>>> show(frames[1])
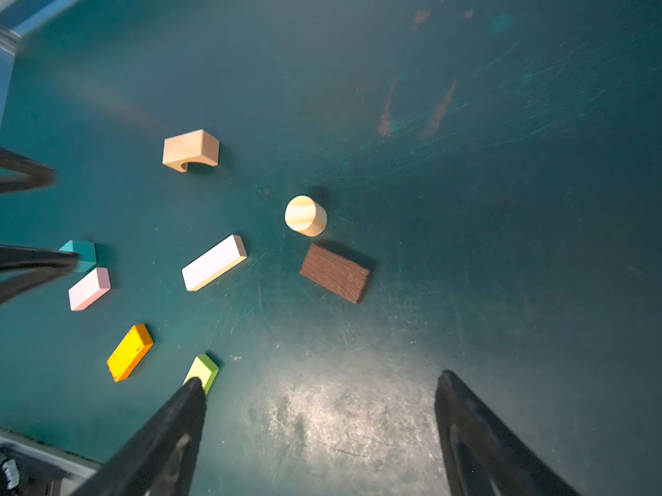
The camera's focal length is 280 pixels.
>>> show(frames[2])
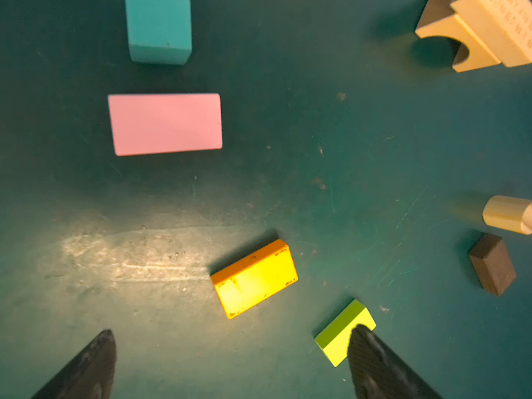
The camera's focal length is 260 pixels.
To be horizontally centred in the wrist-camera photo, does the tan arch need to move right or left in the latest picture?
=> left
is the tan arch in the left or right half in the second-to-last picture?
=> left
